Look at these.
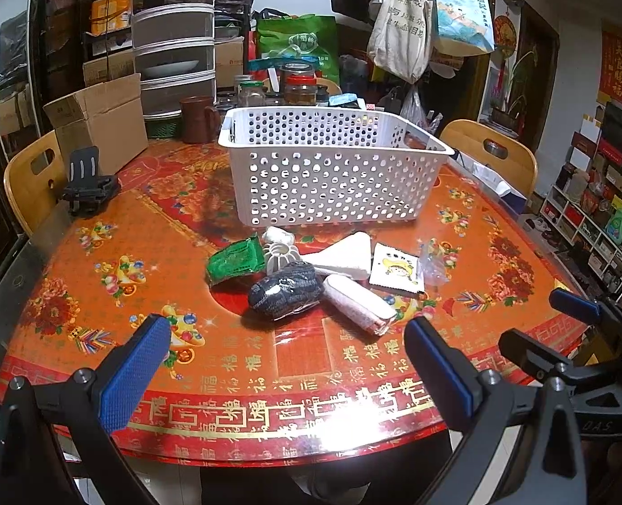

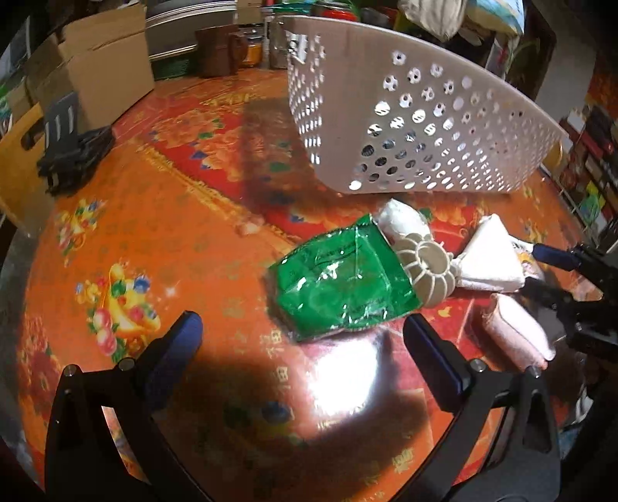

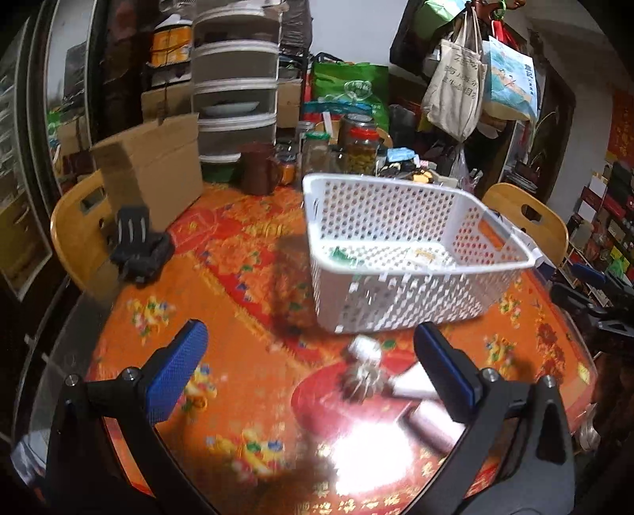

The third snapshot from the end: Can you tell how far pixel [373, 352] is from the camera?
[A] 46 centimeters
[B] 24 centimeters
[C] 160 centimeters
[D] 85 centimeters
B
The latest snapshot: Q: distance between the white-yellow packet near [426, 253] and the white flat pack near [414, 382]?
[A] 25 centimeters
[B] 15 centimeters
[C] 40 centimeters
A
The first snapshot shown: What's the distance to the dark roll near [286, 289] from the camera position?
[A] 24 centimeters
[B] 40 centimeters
A
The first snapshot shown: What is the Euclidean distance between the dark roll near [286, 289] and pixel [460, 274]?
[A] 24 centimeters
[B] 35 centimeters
A
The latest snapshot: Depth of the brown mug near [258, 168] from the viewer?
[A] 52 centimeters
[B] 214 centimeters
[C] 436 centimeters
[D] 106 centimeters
A
